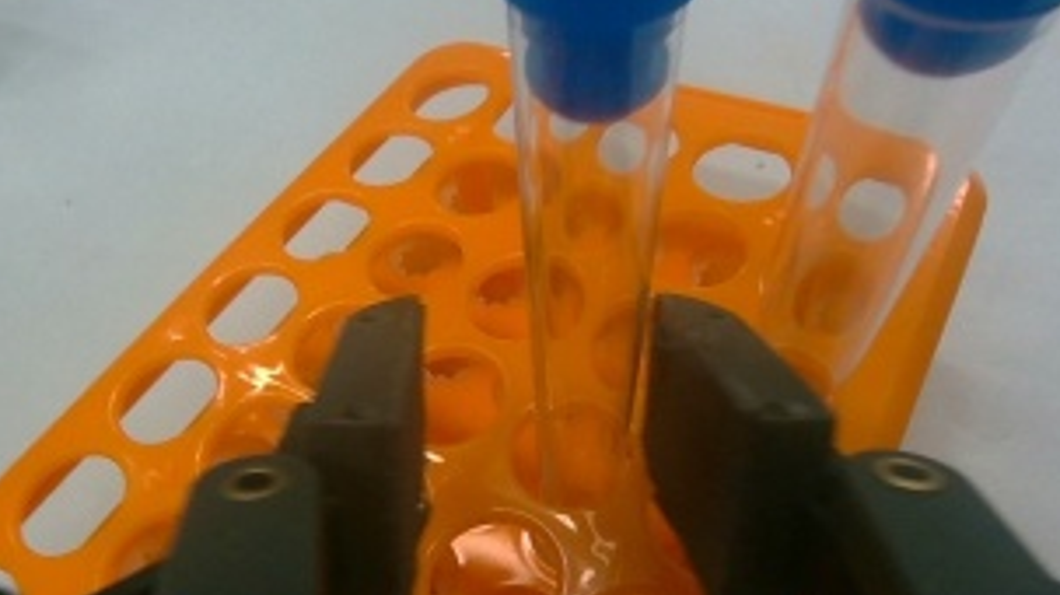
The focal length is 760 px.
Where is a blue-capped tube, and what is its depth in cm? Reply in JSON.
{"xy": [953, 8], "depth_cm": 5.2}
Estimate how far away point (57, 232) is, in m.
0.244
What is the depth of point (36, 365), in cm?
21.0
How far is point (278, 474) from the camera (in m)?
0.071
